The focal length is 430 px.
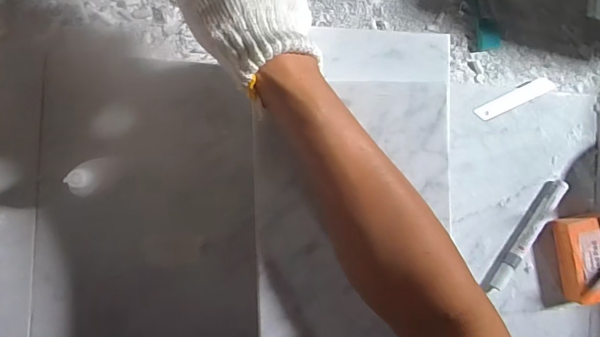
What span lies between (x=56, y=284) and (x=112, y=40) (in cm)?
24.9

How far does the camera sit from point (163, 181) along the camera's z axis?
435mm

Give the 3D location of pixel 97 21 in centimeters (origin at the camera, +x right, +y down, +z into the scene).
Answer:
(-20.7, -15.0, 43.5)

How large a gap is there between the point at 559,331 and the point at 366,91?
39.0 cm

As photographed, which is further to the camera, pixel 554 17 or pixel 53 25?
pixel 554 17

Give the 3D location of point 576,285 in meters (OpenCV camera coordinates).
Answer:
(0.308, 0.130, 0.471)

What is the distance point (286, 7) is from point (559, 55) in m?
0.385

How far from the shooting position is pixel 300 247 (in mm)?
317

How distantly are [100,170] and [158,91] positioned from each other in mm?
97

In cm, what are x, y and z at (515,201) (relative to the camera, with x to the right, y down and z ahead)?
(24.8, 3.8, 48.5)

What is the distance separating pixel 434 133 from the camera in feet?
1.074

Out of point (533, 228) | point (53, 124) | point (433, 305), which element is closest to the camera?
point (433, 305)

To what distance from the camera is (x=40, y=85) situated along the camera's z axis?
16.73 inches

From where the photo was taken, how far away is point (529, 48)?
1.614 ft

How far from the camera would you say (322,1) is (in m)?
0.465

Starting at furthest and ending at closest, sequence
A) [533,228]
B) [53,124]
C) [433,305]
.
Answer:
[533,228], [53,124], [433,305]

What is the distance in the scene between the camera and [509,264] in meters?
0.474

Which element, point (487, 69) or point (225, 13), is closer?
point (225, 13)

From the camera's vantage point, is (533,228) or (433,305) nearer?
(433,305)

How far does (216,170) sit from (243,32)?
191mm

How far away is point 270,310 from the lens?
1.040 feet

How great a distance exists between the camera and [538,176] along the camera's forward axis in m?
0.487

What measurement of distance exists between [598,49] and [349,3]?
315 mm
